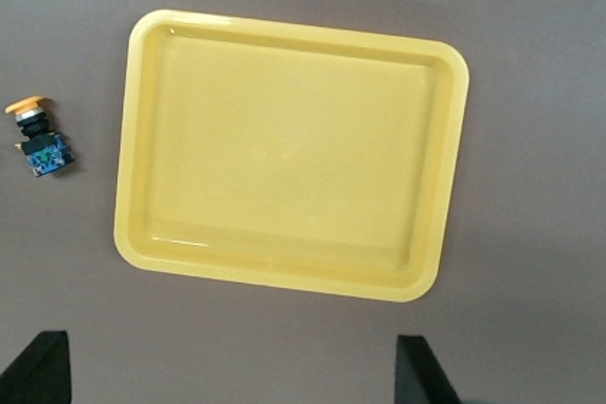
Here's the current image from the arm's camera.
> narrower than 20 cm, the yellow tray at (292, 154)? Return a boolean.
false
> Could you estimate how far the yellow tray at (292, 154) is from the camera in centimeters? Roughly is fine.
about 58 cm
